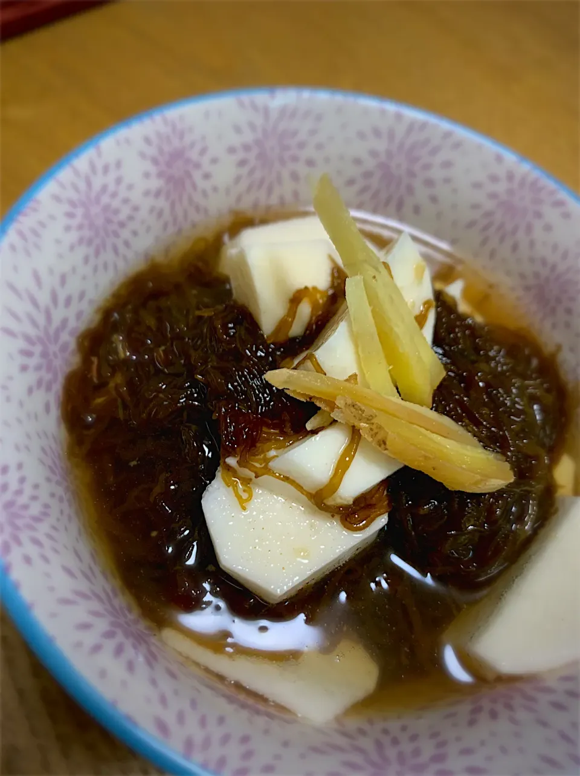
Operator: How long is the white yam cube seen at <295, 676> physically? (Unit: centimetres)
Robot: 3.1 cm.
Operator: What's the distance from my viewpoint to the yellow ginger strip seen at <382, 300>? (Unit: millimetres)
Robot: 120 mm.
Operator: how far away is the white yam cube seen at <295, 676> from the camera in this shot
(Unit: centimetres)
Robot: 12.0 cm.
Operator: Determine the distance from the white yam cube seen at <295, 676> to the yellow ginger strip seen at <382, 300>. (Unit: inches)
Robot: 2.2 in.
